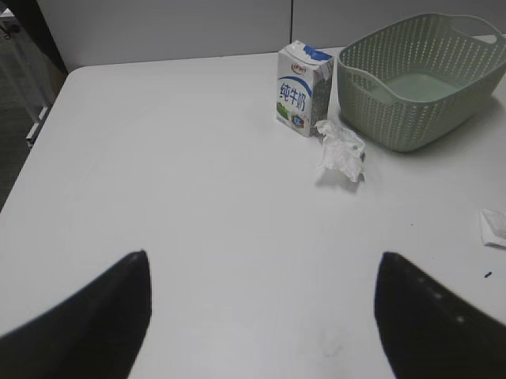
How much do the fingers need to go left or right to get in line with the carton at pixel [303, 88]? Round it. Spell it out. Six centimetres to the right
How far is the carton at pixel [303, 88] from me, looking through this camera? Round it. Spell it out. Forty-nine centimetres
